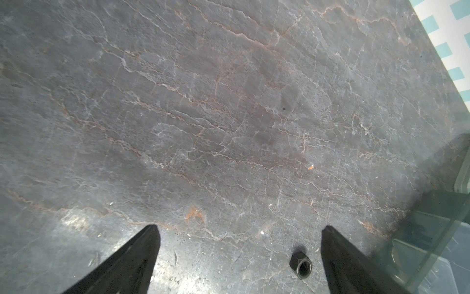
| gripper aim correction toward the nut | right by 68 millimetres / down by 99 millimetres |
